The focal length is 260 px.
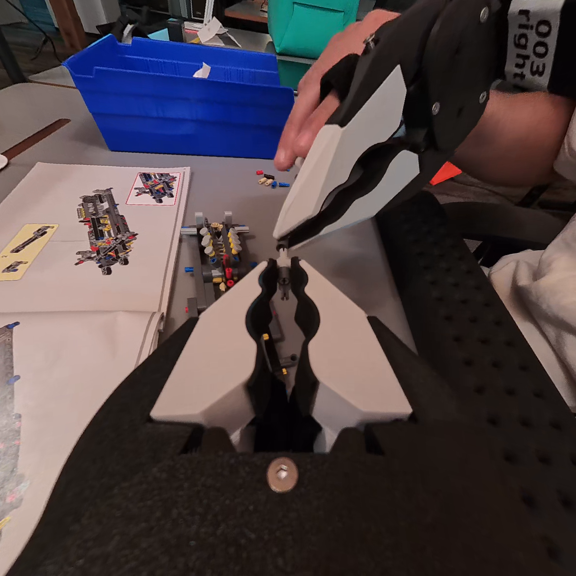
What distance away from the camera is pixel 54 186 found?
32.0 centimetres

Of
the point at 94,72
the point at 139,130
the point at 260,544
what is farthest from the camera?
the point at 139,130

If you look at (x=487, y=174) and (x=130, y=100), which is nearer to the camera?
(x=487, y=174)

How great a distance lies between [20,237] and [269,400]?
0.295 metres

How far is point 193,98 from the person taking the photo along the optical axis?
35.5 cm

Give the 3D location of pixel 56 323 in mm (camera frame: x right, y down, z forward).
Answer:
(-169, 26, 188)

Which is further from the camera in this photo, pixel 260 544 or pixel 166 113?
pixel 166 113

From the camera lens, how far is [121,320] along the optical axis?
0.201 m

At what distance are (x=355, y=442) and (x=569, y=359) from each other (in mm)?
272

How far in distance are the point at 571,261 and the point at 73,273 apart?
1.507 ft

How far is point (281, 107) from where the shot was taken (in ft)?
1.238

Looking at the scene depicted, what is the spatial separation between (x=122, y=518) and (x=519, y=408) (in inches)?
9.68

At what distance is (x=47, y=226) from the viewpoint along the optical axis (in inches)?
10.82

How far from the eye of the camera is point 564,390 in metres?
0.220

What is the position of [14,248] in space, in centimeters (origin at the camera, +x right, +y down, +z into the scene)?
(-26.2, -3.7, 24.9)

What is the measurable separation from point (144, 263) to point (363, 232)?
0.258 metres

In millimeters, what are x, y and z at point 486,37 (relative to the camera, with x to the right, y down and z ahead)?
(106, -133, 143)

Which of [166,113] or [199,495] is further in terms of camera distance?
[166,113]

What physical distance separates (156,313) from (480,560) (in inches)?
8.60

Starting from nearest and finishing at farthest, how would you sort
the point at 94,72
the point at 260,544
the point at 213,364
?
the point at 260,544, the point at 213,364, the point at 94,72

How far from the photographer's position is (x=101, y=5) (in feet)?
11.260

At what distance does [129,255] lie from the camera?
0.260m

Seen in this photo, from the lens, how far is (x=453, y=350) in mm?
213
